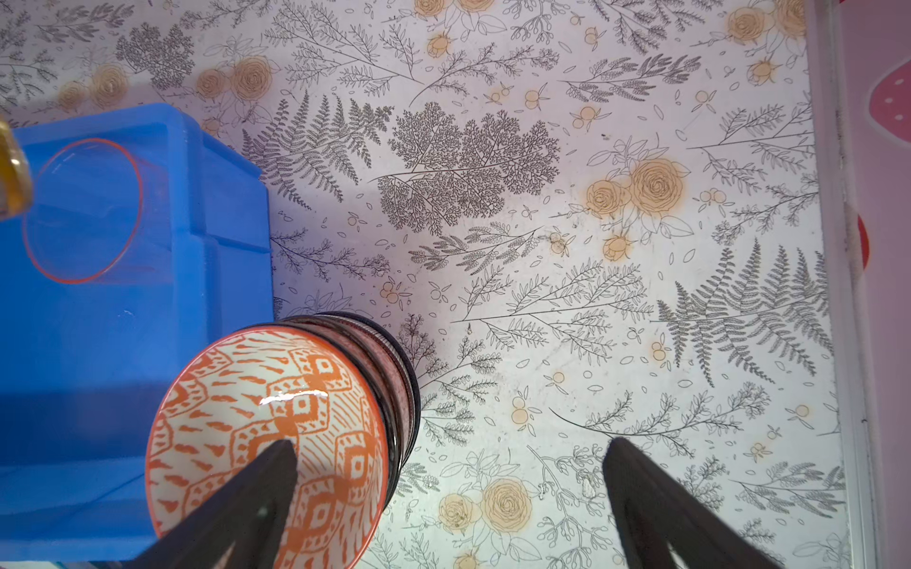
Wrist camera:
Question: Robot hand: nearer to the blue plastic bin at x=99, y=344 or to the bare floral-printed table cover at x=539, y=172?
Answer: The bare floral-printed table cover.

Question: Left or right: which way must the jaws travel to line up with the orange-patterned bowl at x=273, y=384?
Answer: Left.

Question: How far must I push the gripper forward so the fingertips line up with the orange-patterned bowl?
Answer: 3.3 inches.

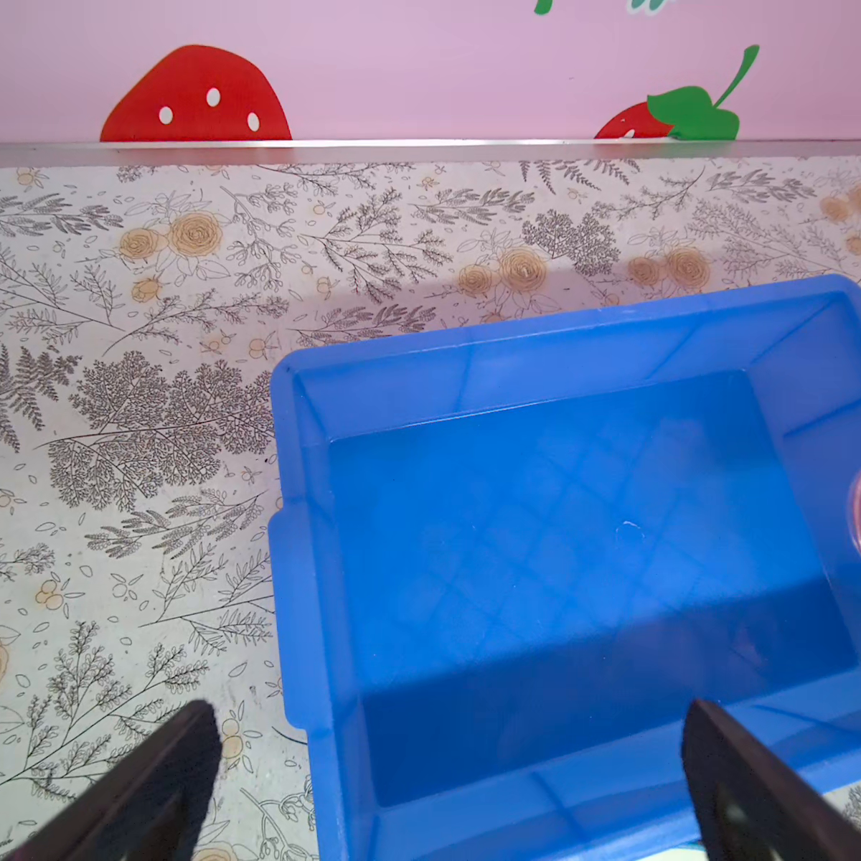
Question: Left or right: which way must the jaws travel to line up with the blue plastic bin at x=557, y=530?
Answer: Right.

Question: How far must I push the gripper forward so the fingertips line up with the blue plastic bin?
Answer: 8.4 inches.

